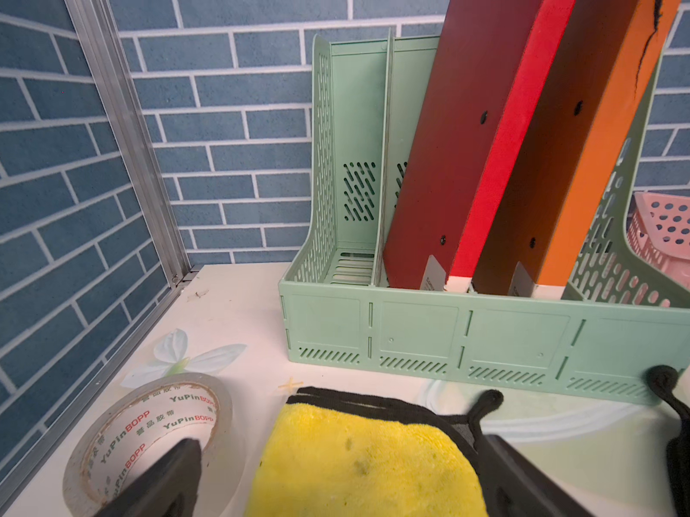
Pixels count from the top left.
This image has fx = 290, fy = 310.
> Checking: how far is the point at <356, 492> from the point at <335, 397> in meters? Reply in plain English.
About 0.067 metres, straight-line.
> Is the point at <335, 397> at less than 0.15 metres from the camera?
no
> The point at <120, 478> and the point at <356, 492>: which one is nearer to the camera? Reply in plain English.
The point at <356, 492>, I think.
> Q: distance between the point at <129, 355> and the point at <345, 218> in meters? Reply in plain English.
0.335 metres
